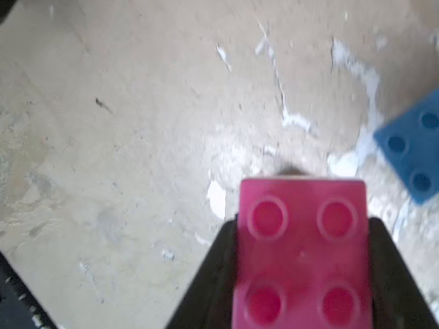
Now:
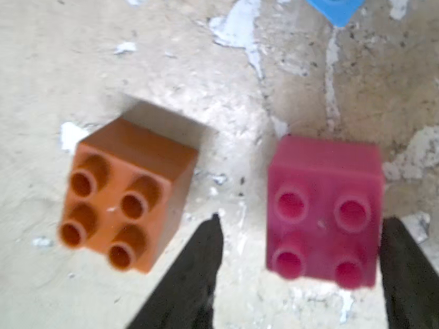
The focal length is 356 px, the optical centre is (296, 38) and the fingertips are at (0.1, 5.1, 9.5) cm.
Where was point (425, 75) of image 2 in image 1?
out of view
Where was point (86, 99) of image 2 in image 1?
[233, 171]
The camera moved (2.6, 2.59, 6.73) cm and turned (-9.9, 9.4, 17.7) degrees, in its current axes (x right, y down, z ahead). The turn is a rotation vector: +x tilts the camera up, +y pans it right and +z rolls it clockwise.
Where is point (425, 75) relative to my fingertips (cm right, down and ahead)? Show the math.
Same point in image 1: out of view, so can't triangulate
Depth by eye ≈ 10.8 cm
Right of the camera = (x - centre x) · depth / focal length = (425 - 296) · 10.8 / 356 = 3.9 cm
Down from the camera = (y - centre y) · depth / focal length = (75 - 38) · 10.8 / 356 = 1.1 cm
From the fingertips = (right, down, depth) - fingertips = (3.9, 1.1, 10.8) - (0.1, 5.1, 9.5) = (3.8, -4.0, 1.3) cm
Between the fingers? no
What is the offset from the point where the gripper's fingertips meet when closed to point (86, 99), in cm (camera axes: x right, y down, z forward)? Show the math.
Same point in image 1: (233, 171)
Lens distortion: small
Without the rotation = (233, 171) rotated by (9.9, -9.4, -17.7) degrees = (210, 130)
Parallax in x = 210 - 86 = 124 px
Pixels from centre = 210 - 296 = -86 px
Depth = (focal length · move right - pixels from centre · move ahead) / parallax = (356 · 2.6 - (-86) · 6.73) / 124 = (925.6 - (-578.78)) / 124 = 1504.38 / 124 = 12.1 cm
Right of the camera = (x - centre x) · depth / focal length = (86 - 296) · 12.1 / 356 = -7.1 cm
Down from the camera = (y - centre y) · depth / focal length = (99 - 38) · 12.1 / 356 = 2.1 cm
From the fingertips = (right, down, depth) - fingertips = (-7.1, 2.1, 12.1) - (0.1, 5.1, 9.5) = (-7.2, -3.0, 2.6) cm
Between the fingers? no
